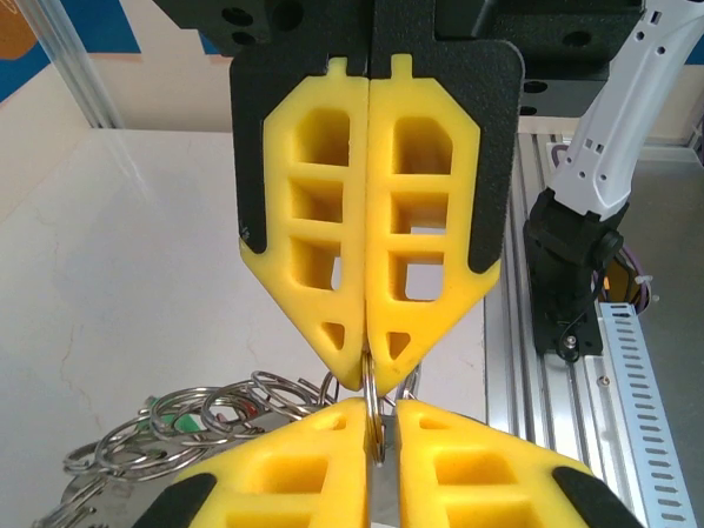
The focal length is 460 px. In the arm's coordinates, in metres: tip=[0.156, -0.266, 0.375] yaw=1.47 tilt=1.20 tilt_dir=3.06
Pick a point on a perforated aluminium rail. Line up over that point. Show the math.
Perforated aluminium rail: pixel (657, 466)
Where the gripper would land: below the picture
Gap right in the picture ≈ 0.229 m
Gap up in the picture ≈ 0.104 m
Picture right, in the arm's axes = (cos(yaw), sin(yaw)) = (cos(1.47), sin(1.47)) = (0.101, 0.995)
Picture up, in the arm's axes = (-sin(yaw), cos(yaw)) = (-0.995, 0.101)
Move = gap right × picture right + gap up × picture up = 0.229 × (0.101, 0.995) + 0.104 × (-0.995, 0.101) = (-0.080, 0.238) m
New position = tip + move = (0.156, -0.266) + (-0.080, 0.238) = (0.076, -0.028) m
Length of the move = √((-0.080)² + 0.238²) = 0.251 m
Lined up already (within 0.02 m)? 0.251 ≥ 0.02, so no
